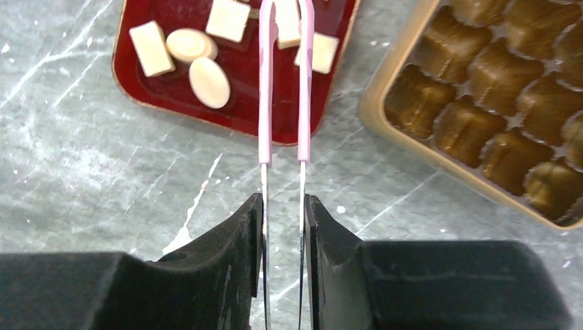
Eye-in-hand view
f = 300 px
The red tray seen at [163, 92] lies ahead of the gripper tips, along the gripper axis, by 12.1 centimetres.
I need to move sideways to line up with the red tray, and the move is 10.5 centimetres to the left.
